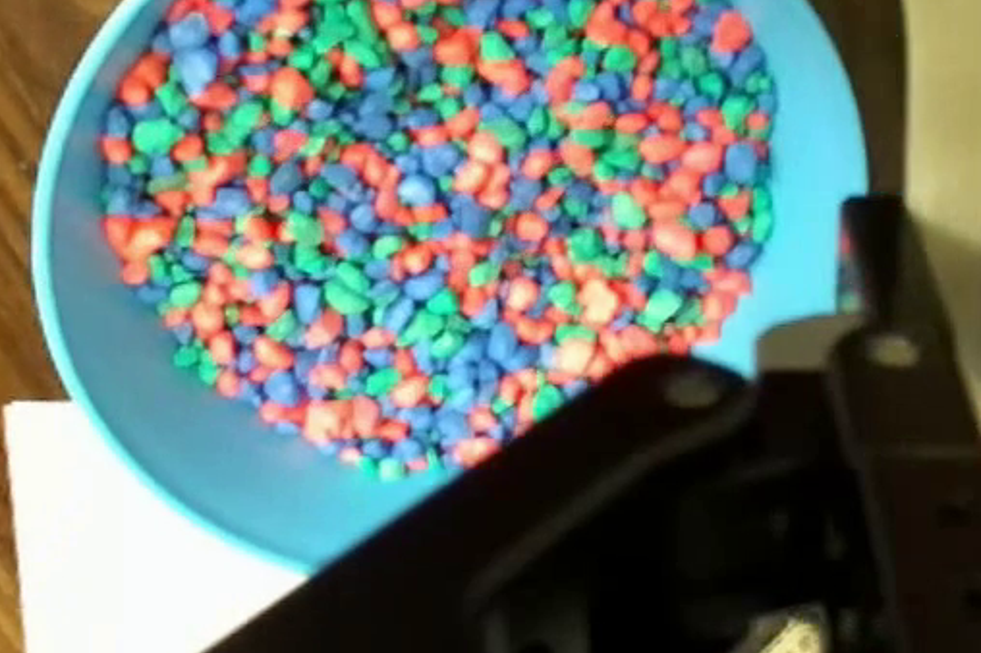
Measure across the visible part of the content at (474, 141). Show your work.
Physical span ≈ 14.5 cm
Endpoints: (156, 309), (731, 7)
Span in pixels = √((731 − 156)² + (309 − 7)²) = 649 px
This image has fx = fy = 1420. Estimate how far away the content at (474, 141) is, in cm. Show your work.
Distance from the camera = focal length × physical span ÷ span in pixels = 1420 × 14.5 ÷ 649 = 31.7 cm
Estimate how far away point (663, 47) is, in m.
0.323
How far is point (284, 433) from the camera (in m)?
0.337
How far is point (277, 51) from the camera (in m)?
0.292
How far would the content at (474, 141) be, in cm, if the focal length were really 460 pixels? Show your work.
Distance from the camera = focal length × physical span ÷ span in pixels = 460 × 14.5 ÷ 649 = 10.3 cm
